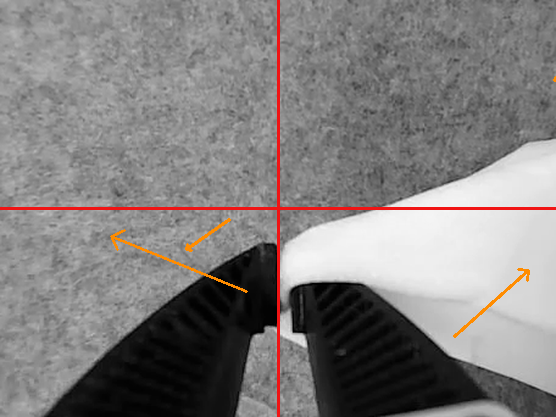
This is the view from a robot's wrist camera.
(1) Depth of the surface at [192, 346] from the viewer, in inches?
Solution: ~3.8 inches
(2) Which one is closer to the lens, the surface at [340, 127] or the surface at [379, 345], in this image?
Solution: the surface at [379, 345]
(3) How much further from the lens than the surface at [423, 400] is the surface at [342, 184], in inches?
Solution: ~2.8 inches
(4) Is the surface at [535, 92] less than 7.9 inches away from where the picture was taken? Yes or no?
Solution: yes
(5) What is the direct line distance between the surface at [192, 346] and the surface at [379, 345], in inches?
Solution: ~1.3 inches
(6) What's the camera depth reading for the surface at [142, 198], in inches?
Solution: ~6.3 inches
